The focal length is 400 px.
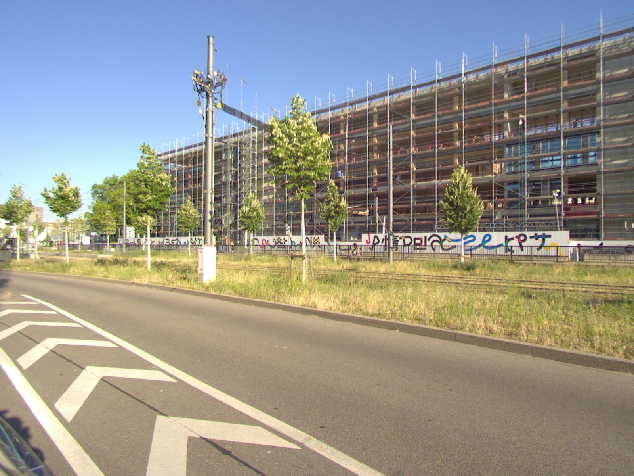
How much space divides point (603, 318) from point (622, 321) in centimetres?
29

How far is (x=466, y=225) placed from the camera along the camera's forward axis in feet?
77.4

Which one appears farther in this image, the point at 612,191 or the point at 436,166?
the point at 436,166

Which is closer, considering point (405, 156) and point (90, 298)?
point (90, 298)

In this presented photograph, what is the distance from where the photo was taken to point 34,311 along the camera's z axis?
352 inches

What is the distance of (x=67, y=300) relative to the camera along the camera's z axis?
1086 cm

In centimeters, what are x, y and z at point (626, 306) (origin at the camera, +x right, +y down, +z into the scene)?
(693, 149, 883)

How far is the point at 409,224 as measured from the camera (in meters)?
47.2

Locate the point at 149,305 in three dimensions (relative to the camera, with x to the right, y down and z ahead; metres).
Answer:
(-4.09, 1.59, 9.65)

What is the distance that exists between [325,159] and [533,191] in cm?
3539

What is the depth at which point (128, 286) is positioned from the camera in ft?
46.3

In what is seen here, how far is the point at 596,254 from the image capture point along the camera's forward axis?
3194 cm

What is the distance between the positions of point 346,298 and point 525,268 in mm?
14490

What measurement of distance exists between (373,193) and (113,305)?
141ft

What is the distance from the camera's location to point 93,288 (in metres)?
13.9

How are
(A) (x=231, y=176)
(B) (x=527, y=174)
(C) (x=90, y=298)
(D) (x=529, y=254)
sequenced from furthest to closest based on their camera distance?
(A) (x=231, y=176) > (B) (x=527, y=174) > (D) (x=529, y=254) > (C) (x=90, y=298)

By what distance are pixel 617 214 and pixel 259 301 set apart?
129 feet

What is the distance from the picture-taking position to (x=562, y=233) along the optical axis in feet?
107

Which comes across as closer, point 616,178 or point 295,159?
point 295,159

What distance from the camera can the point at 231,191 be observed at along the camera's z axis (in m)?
71.1

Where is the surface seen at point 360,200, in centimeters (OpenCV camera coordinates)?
(642, -541, 5859)

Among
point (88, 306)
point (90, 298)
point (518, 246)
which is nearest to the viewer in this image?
point (88, 306)

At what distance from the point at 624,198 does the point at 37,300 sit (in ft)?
143
